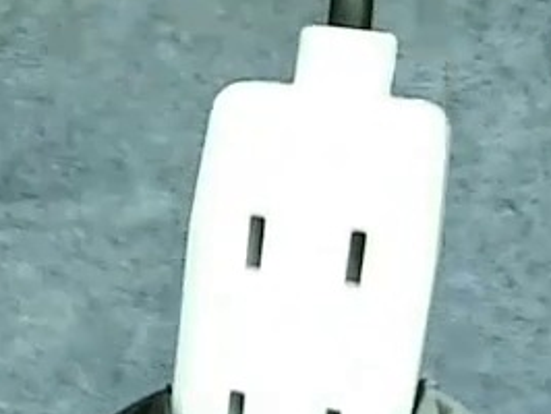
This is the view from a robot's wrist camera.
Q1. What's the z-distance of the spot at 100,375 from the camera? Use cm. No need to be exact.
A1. 21 cm

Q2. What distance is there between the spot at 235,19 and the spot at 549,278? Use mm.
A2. 87 mm

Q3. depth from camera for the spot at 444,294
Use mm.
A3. 205 mm

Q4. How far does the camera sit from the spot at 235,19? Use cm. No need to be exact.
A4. 19 cm

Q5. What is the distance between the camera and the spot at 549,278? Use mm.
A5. 203 mm

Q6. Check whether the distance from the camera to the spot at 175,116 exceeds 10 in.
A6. no

